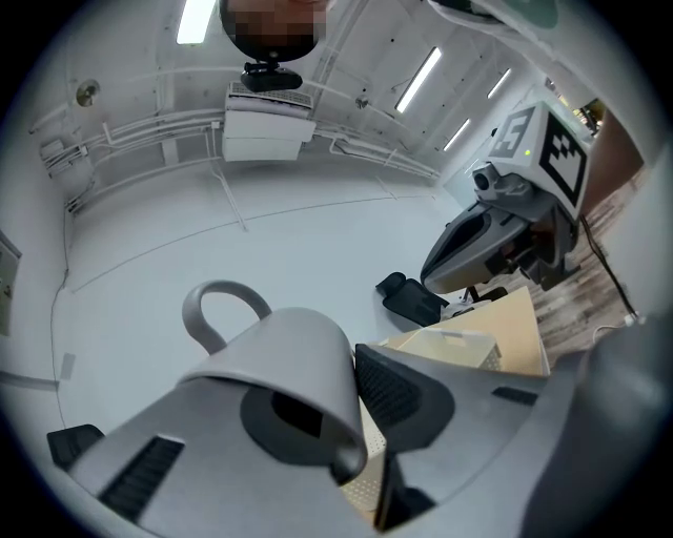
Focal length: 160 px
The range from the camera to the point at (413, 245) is 2.19 m.
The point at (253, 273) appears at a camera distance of 1.07 m.
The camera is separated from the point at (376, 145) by 2.22 m.
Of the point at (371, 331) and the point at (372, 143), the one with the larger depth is the point at (372, 143).
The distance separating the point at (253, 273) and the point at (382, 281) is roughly 1.16 m.
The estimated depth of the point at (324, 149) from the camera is 2.35 m.
